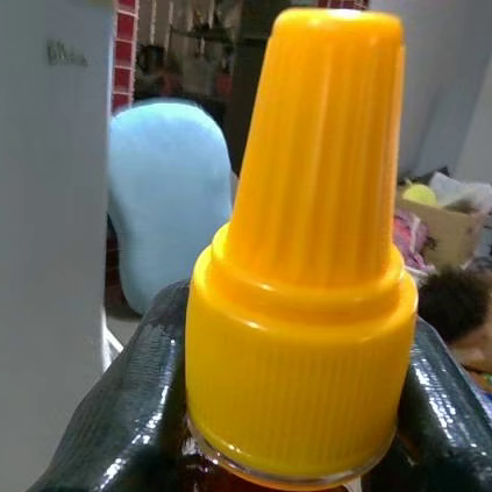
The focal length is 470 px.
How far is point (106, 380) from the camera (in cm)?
6.4
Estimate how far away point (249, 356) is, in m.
0.06
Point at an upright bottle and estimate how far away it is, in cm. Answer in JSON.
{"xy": [294, 291], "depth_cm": 5.5}
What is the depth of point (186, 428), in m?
0.07
